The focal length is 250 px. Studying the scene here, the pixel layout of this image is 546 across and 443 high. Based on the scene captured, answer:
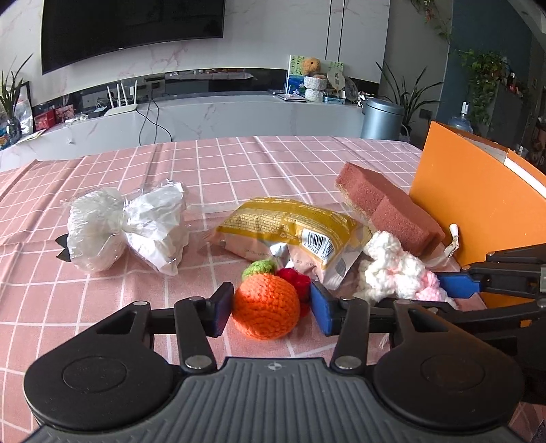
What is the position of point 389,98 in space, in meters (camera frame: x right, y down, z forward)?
(0.920, -1.046, 1.719)

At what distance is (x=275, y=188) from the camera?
0.316 m

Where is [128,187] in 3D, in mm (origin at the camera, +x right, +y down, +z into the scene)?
(-198, -54, 300)

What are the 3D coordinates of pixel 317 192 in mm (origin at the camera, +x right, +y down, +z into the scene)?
(53, -44, 316)

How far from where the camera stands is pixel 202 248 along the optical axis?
8.71 inches

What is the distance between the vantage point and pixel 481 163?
7.25 inches

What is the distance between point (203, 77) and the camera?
4.445 feet

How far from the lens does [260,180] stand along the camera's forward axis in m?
0.329

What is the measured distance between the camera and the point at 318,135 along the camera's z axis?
153.8cm

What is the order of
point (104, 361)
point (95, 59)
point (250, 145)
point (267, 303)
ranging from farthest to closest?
point (95, 59)
point (250, 145)
point (267, 303)
point (104, 361)

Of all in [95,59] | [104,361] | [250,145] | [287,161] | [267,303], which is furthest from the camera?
[95,59]

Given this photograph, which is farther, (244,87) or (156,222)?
(244,87)

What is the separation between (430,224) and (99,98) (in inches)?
71.06

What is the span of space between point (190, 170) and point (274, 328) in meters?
0.281

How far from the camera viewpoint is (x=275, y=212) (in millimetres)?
205

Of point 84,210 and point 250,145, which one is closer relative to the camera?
point 84,210

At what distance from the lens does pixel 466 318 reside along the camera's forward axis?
0.087m

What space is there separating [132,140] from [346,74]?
1490 millimetres

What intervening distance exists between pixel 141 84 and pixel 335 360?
1701 mm

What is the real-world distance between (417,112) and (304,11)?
52.62 inches

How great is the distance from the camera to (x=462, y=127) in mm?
1789

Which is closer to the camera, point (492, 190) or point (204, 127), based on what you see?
point (492, 190)

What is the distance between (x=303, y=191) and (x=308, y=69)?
1.455m
